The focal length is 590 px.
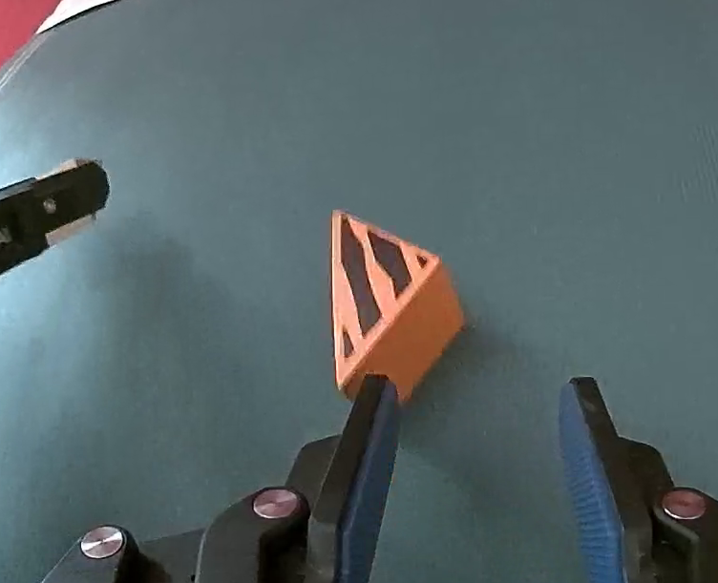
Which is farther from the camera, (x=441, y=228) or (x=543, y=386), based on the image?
(x=441, y=228)

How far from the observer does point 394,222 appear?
0.202 m

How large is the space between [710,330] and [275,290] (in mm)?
138

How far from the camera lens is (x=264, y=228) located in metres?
0.221

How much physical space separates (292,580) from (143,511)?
0.369 ft

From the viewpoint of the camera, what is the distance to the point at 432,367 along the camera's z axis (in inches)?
6.49

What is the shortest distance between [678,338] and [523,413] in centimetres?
4.8

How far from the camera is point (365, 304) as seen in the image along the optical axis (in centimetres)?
14.8

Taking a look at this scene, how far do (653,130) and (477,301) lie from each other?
0.097 m

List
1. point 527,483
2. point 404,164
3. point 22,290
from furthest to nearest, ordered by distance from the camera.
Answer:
1. point 22,290
2. point 404,164
3. point 527,483

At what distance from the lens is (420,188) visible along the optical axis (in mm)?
209

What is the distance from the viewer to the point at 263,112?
0.273m

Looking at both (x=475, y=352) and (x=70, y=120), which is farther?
(x=70, y=120)

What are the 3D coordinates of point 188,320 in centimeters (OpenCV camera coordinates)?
(-6.1, 1.1, 20.5)

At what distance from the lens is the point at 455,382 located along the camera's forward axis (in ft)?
0.525

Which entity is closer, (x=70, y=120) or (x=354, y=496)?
(x=354, y=496)

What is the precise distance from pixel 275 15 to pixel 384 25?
0.090m

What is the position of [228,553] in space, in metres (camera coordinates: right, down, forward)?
(-0.019, 0.035, 0.073)

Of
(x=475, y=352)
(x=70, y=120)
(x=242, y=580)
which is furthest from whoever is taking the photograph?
(x=70, y=120)

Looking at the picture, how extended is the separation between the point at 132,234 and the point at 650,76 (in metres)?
0.232

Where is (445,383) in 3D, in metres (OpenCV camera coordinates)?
(0.023, 0.025, 0.161)

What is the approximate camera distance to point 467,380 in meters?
0.159

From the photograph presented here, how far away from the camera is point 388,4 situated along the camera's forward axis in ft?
1.017
